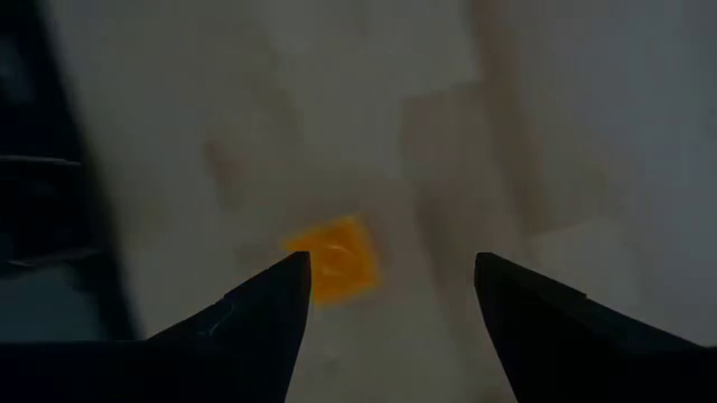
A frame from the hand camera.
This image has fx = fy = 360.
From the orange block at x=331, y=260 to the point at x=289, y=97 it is 8.1 centimetres.
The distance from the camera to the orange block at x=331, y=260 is 15.6 centimetres.
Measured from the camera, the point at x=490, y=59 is 17.3 centimetres away.
